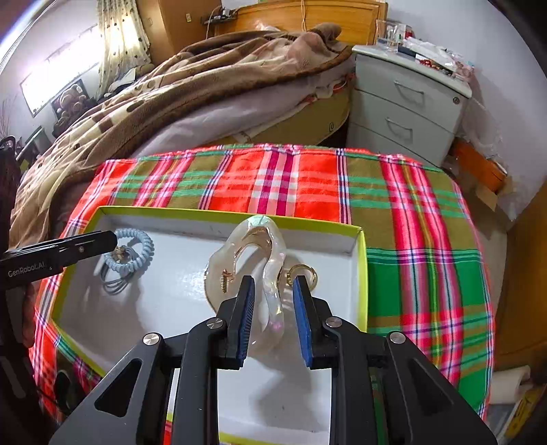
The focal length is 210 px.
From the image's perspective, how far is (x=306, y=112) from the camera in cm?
56.5

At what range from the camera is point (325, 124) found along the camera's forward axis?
25.33 inches

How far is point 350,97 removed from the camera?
0.610 meters

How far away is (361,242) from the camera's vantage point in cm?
13.3

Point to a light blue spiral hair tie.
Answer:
(132, 252)

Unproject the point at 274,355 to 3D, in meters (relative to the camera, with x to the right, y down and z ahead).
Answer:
(0.002, 0.085, 0.125)

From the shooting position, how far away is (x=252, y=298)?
104 millimetres

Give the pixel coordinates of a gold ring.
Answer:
(314, 277)

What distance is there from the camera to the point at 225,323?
7.7 cm

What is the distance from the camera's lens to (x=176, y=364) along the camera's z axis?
2.49 inches

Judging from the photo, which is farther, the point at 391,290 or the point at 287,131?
the point at 287,131

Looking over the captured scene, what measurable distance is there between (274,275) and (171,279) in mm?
97

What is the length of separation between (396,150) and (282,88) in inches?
17.65

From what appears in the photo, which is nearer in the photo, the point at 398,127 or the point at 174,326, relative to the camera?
the point at 174,326

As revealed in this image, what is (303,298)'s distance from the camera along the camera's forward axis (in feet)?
0.310

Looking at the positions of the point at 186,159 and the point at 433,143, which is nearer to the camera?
the point at 186,159

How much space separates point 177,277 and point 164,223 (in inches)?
2.10

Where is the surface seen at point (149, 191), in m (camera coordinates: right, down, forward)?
(-0.151, -0.048, 0.227)

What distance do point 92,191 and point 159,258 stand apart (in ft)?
0.776
